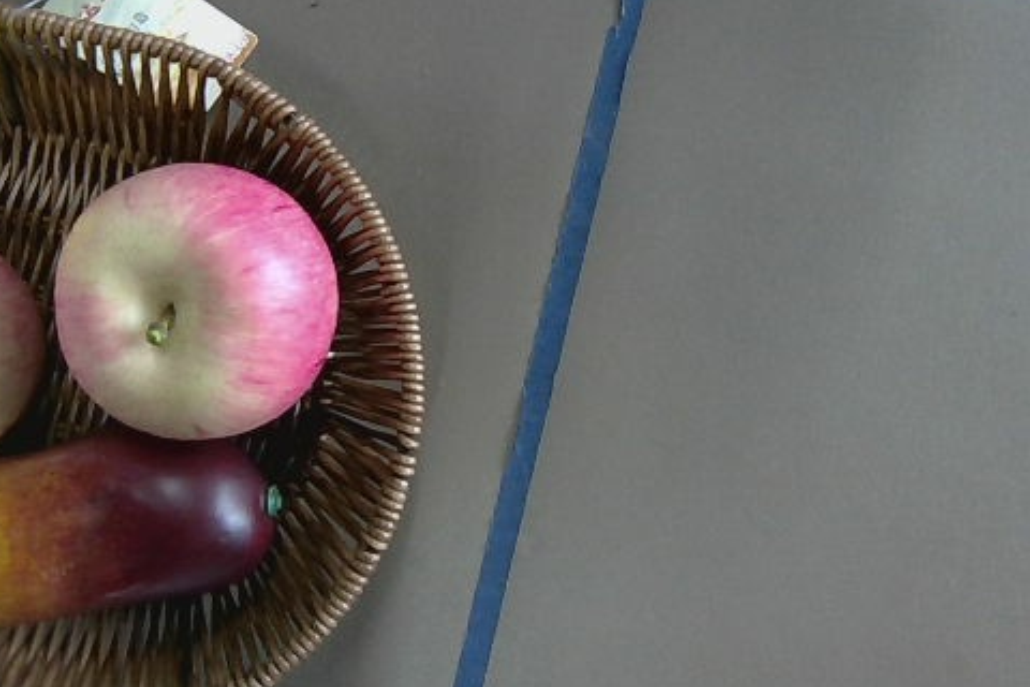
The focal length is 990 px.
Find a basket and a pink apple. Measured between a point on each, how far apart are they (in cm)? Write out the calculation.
Basket: pixel (78, 106), depth ≈ 33.9 cm
Pink apple: pixel (198, 284), depth ≈ 27.2 cm
Difference across the image ≈ 8.4 cm
Depth difference = 33.9 − 27.2 = 6.7 cm
Distance = √(difference across the image² + depth difference²) = √(8.4² + 6.7²) = 10.7 cm
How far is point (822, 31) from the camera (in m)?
0.338
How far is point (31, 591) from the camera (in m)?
0.298
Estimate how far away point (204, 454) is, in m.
0.305
